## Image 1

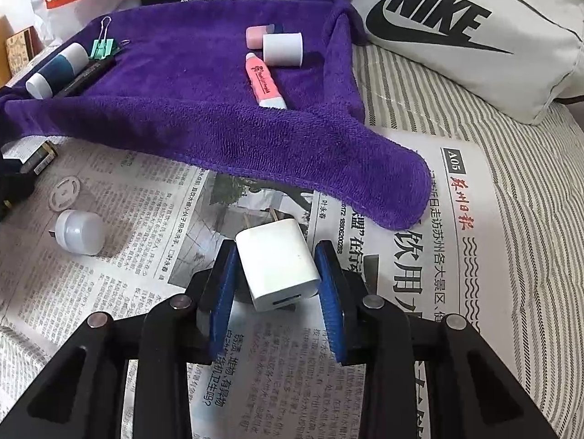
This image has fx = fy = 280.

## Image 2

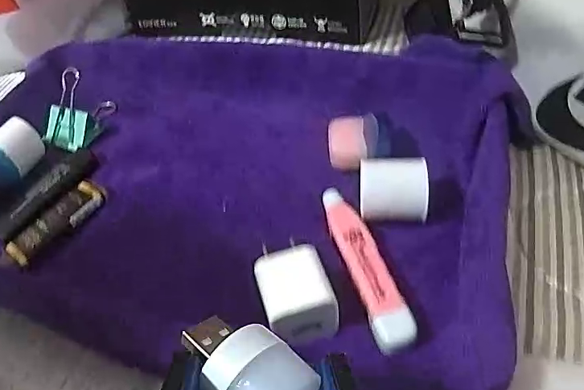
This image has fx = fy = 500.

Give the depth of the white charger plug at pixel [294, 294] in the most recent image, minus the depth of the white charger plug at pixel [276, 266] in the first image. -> 87 mm
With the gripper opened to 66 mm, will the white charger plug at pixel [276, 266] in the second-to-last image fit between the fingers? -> Yes
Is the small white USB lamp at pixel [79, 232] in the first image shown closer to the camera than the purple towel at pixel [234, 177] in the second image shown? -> Yes
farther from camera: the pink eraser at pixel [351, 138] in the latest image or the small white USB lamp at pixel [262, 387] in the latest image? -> The pink eraser
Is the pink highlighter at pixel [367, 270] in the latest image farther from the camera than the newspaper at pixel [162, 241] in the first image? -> Yes
